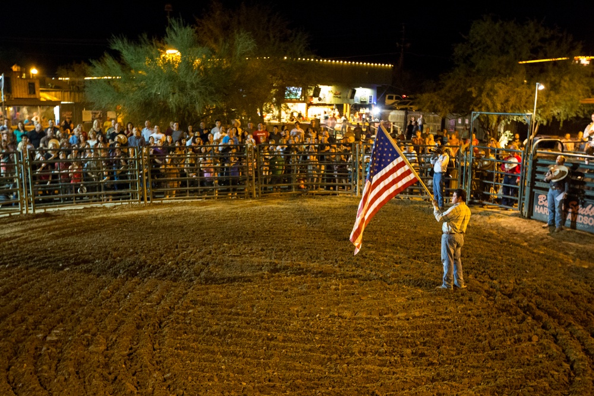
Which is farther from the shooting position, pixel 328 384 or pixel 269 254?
pixel 269 254

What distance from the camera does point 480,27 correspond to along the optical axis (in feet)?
121

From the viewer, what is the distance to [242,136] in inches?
725

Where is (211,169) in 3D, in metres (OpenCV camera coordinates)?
(-2.41, -0.81, 16.66)

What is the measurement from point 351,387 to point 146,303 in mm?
3380

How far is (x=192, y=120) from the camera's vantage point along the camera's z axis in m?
22.5

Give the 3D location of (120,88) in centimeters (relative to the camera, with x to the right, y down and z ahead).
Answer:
(-693, -430, 2316)

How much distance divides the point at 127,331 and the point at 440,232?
7349 mm

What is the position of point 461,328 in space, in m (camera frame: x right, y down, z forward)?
(1.91, 1.52, 6.86)

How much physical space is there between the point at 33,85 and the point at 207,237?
26610 mm

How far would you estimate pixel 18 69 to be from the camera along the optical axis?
37.1 metres

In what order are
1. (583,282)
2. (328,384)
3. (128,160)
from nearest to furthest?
(328,384), (583,282), (128,160)

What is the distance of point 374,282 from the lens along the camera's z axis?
28.3 feet

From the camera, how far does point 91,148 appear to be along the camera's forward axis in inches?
583

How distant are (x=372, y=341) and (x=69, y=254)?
20.2 ft

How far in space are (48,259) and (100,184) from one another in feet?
18.8

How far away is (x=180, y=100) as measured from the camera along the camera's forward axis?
21.5m

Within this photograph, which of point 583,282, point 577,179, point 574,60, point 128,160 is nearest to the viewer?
point 583,282

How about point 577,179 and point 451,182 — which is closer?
point 577,179

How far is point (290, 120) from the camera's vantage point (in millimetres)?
32438

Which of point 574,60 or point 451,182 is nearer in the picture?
point 451,182

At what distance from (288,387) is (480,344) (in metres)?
2.32

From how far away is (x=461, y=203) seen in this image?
844 centimetres
